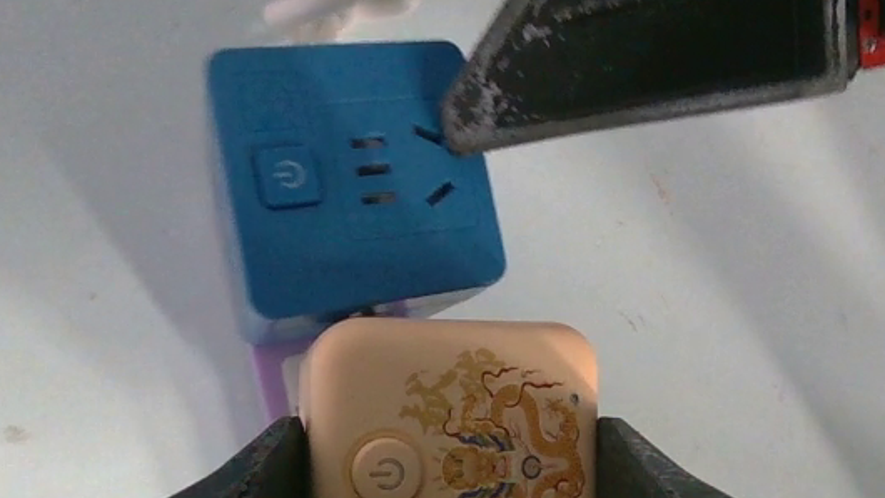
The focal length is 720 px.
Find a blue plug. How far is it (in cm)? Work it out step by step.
Location: (361, 208)
Endpoints: (221, 201), (478, 155)
Size in pixels = sqrt((478 - 221)**2 + (201 - 155)**2) = 261 px
Physical size ~ 5.8 cm
Depth = focal length * physical size / size in pixels = 720 * 5.8 / 261 = 16.0 cm
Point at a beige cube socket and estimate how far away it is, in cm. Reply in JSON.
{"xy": [445, 403], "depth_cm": 13.2}
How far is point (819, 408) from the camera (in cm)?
30.2
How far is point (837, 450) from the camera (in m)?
0.30
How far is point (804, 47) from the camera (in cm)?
12.9
